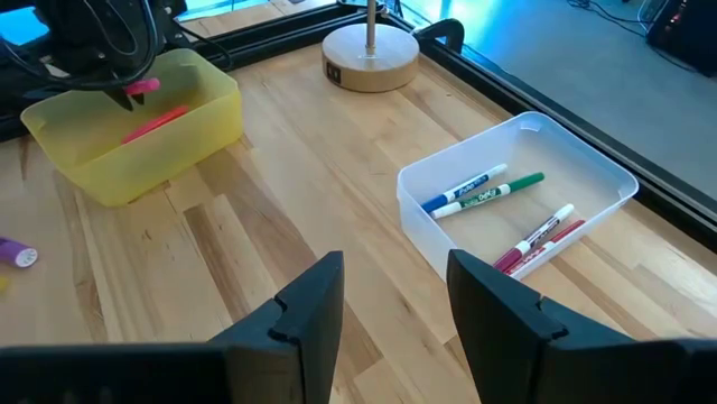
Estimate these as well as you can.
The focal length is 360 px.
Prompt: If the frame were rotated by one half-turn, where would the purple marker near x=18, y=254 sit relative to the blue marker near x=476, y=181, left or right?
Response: Right

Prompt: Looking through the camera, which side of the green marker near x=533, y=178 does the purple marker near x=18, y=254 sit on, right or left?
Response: Left

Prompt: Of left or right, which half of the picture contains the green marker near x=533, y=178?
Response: Right

